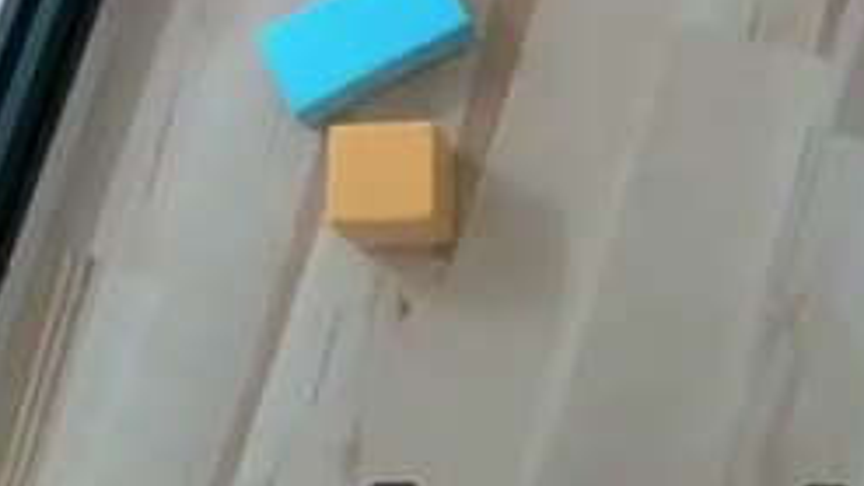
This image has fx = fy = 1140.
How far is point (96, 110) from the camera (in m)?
0.368
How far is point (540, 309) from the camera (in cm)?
33.8
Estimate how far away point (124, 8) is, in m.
0.372
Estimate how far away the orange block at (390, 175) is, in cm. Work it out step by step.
Actual span ≈ 3.7 cm
Opposite edges: (390, 120), (390, 249)
Span in pixels = 249 − 120 = 129 px
Distance = focal length × actual span / span in pixels = 1140 × 3.7 / 129 = 32.7 cm
